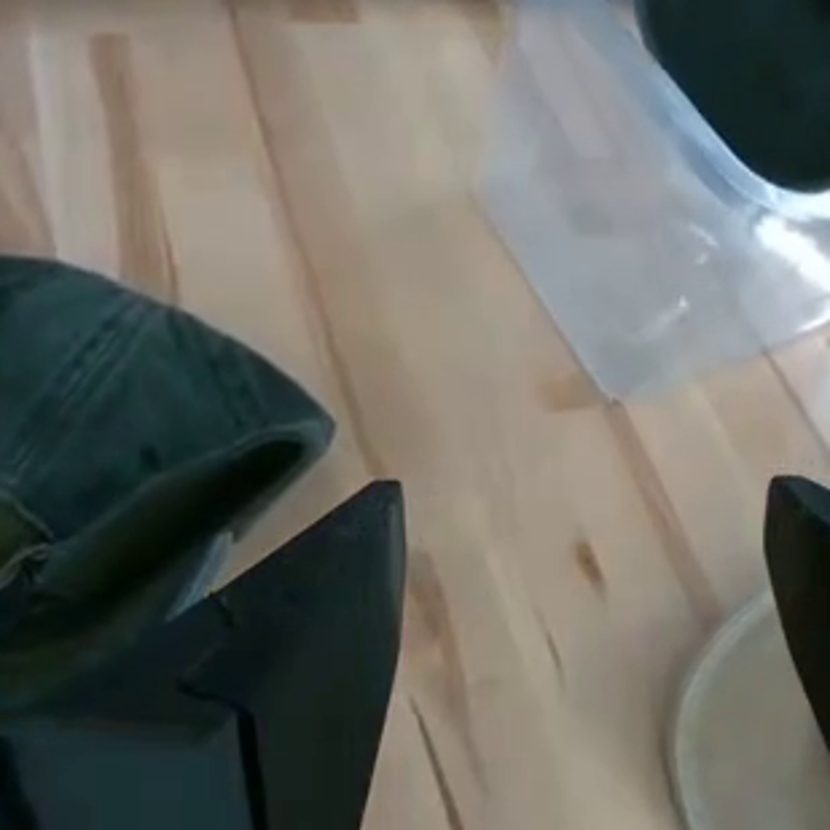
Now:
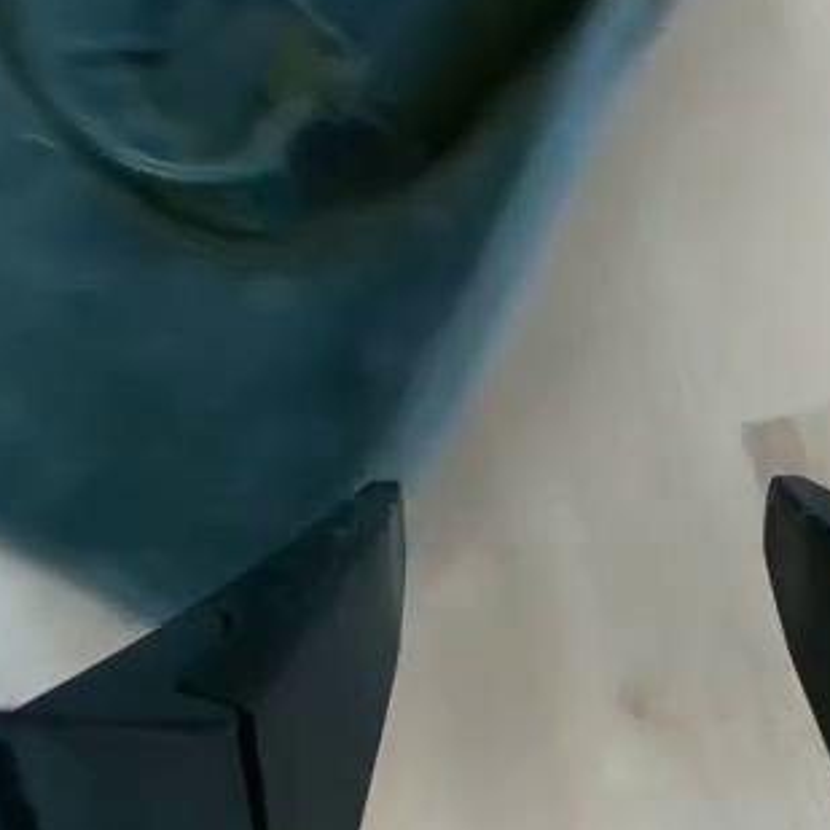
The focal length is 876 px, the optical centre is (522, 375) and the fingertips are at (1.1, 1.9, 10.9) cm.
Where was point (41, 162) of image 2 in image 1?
out of view
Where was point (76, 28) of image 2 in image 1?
out of view
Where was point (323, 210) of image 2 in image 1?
[9, 648]
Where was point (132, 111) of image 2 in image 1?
out of view
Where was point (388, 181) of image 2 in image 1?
[64, 628]
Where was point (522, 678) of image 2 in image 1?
out of view
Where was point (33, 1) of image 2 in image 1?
out of view
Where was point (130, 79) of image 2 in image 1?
out of view
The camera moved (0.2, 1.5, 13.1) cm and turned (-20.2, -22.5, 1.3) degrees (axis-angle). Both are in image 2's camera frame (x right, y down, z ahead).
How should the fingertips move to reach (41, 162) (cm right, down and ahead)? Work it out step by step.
In image 1: out of view, so can't triangulate
Depth ≈ 18.3 cm
Right of the camera ≈ -10.2 cm
Down from the camera ≈ -4.5 cm
Offset = (right, down, depth) − fingertips = (-10.2, -4.5, 18.3) − (1.1, 1.9, 10.9) = (-11.3, -6.4, 7.4) cm
Between the fingers? no
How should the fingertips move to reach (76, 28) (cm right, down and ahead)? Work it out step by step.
In image 1: out of view, so can't triangulate
Depth ≈ 18.4 cm
Right of the camera ≈ -9.5 cm
Down from the camera ≈ -7.4 cm
Offset = (right, down, depth) − fingertips = (-9.5, -7.4, 18.4) − (1.1, 1.9, 10.9) = (-10.6, -9.3, 7.5) cm
Between the fingers? no
